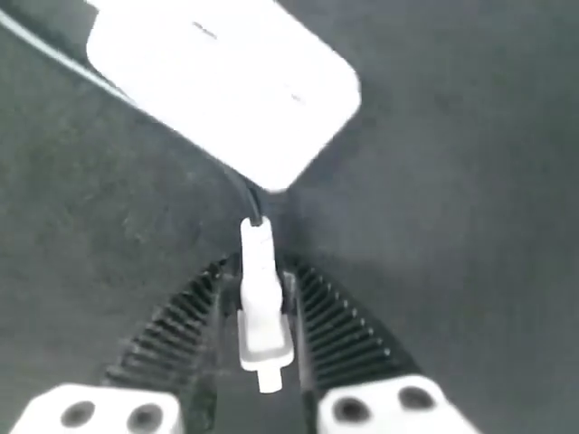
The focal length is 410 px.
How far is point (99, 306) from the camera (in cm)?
13.4
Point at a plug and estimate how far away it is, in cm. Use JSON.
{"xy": [264, 316], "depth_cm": 12.0}
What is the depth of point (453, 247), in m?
0.120
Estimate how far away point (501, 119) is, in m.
0.106
